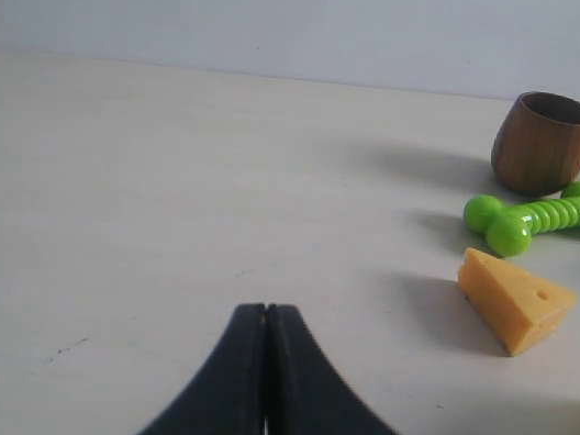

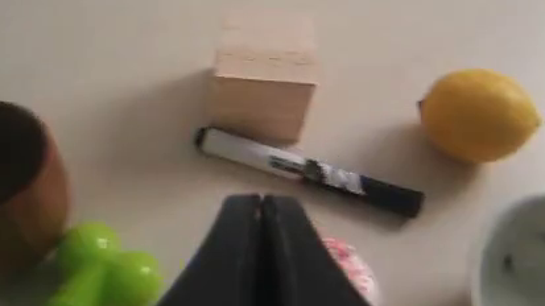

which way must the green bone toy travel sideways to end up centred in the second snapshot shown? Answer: right
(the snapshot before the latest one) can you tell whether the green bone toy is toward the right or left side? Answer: right
